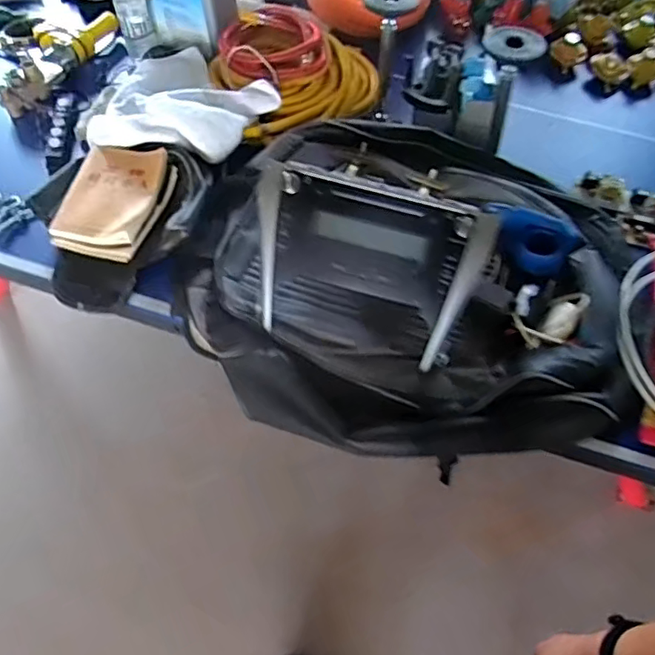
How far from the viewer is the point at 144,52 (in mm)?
1293

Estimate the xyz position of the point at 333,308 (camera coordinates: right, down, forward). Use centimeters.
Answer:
(1.0, -2.7, 85.2)

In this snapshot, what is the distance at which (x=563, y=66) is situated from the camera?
127.2cm

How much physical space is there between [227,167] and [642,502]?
137.9 cm

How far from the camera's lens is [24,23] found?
138.7 cm

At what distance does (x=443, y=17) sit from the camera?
4.484 ft

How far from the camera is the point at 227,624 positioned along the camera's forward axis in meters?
1.641

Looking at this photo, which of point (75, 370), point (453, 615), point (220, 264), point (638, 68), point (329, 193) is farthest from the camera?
point (75, 370)

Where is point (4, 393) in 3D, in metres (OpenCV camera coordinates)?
(-0.935, 0.192, 1.778)

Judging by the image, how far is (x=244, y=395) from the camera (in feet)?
2.944

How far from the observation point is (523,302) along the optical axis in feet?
2.806

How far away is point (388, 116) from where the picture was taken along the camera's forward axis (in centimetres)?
117.1

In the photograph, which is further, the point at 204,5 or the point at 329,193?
the point at 204,5

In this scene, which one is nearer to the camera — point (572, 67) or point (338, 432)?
point (338, 432)

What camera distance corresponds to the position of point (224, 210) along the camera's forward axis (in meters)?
1.040

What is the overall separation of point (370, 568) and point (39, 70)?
1398 millimetres

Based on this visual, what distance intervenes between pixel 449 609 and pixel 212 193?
1196mm

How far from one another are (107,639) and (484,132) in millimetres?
1629

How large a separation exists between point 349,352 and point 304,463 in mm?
867

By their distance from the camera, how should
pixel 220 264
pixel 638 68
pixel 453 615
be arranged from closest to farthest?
1. pixel 220 264
2. pixel 638 68
3. pixel 453 615

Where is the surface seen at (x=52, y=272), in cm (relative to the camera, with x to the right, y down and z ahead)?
(-44.3, -8.9, 98.8)

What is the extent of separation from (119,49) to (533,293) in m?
1.065

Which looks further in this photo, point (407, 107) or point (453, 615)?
point (453, 615)
